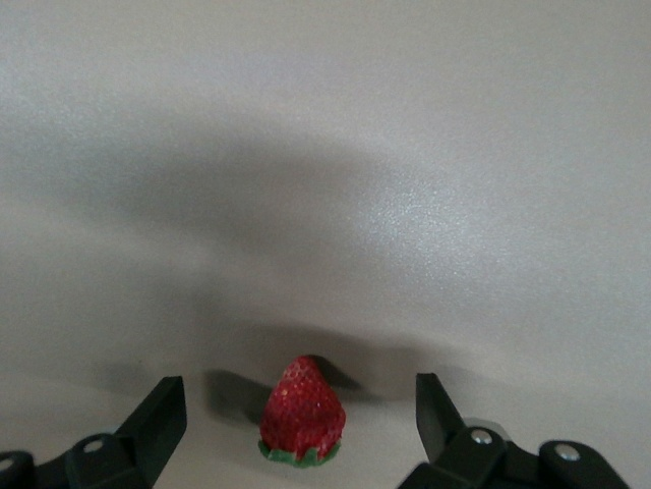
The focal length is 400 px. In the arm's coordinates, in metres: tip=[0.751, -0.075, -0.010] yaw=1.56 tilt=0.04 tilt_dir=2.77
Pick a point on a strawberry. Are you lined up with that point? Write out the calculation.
Strawberry: at (303, 417)
Going straight down, the gripper lands at: (302, 389)
Offset right in the picture ~ 0.002 m
Offset up in the picture ~ 0.002 m
Picture right, in the arm's axes = (cos(yaw), sin(yaw)) = (cos(1.56), sin(1.56)) = (0.011, 1.000)
Picture up, in the arm's axes = (-sin(yaw), cos(yaw)) = (-1.000, 0.011)
Move = offset right * picture right + offset up * picture up = 0.002 * (0.011, 1.000) + 0.002 * (-1.000, 0.011) = (-0.002, 0.002) m
Target = tip + move = (0.751, -0.075) + (-0.002, 0.002) = (0.749, -0.073) m
Length of the move = sqrt((-0.002)**2 + 0.002**2) = 0.003 m
Lined up (within 0.02 m)? 0.003 < 0.02, so yes
